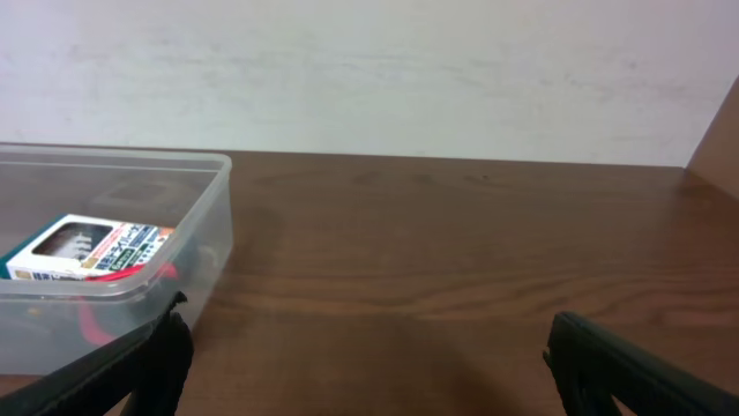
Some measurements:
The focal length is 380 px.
Operator: Distance to the spot at (66, 59) exceeds distance to the spot at (335, 324) by how much, in centimeters? Answer in JSON.
Robot: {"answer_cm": 22.5}
Operator: Find the depth of the spot at (478, 131). Answer in centimeters. Answer in JSON.
Robot: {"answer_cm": 59.3}
Operator: What's the spatial distance between the spot at (644, 373) and the spot at (350, 272), in centimeters? Answer in JSON.
Robot: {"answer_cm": 31.2}
Operator: How far away from the viewer does the spot at (644, 373) sit, in centimeters? Answer in JSON.
Robot: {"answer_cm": 6.7}
Operator: Work out how far the spot at (203, 208) is from the camera's viewpoint. Answer in centimeters. Answer in JSON.
Robot: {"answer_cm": 28.1}
Operator: I'm checking: the spot at (350, 272) further than 72 centimeters from the camera? Answer in JSON.
Robot: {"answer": false}
